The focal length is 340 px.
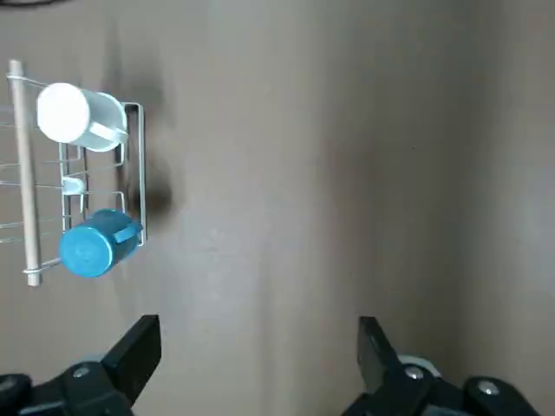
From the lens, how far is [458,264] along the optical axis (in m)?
0.556

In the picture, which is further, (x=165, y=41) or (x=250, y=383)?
(x=250, y=383)

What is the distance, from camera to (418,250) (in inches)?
21.78

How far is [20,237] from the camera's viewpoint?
560 mm

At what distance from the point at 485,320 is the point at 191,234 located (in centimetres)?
51.8

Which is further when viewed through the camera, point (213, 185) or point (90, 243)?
point (213, 185)

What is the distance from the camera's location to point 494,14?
500mm

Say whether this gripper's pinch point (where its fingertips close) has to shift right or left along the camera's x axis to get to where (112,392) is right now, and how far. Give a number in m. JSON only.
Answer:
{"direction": "left", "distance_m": 0.033}

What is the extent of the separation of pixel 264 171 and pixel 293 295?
21.3 centimetres

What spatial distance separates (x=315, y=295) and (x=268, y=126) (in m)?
0.287

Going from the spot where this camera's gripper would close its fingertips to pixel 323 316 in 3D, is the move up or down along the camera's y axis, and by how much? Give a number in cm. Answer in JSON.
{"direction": "down", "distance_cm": 12.6}

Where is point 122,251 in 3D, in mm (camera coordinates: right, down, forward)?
(-194, 48, 416)

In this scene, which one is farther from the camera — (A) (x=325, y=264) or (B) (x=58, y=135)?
(A) (x=325, y=264)

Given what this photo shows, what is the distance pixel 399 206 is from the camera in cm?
54.3

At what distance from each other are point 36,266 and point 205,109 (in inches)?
12.29

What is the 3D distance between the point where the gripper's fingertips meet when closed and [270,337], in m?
0.453

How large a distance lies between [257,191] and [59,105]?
0.285m

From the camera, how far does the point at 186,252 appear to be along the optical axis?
0.559 m

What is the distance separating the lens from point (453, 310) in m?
0.567

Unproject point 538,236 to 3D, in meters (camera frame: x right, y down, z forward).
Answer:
(0.425, 0.038, 0.547)

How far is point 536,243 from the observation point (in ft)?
1.799

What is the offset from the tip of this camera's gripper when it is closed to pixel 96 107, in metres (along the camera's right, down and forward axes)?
(-0.202, -0.173, 0.229)

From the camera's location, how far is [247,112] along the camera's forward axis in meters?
0.526

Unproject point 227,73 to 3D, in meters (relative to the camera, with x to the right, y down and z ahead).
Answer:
(-0.079, -0.216, 0.518)

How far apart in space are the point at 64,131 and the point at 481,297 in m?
0.655
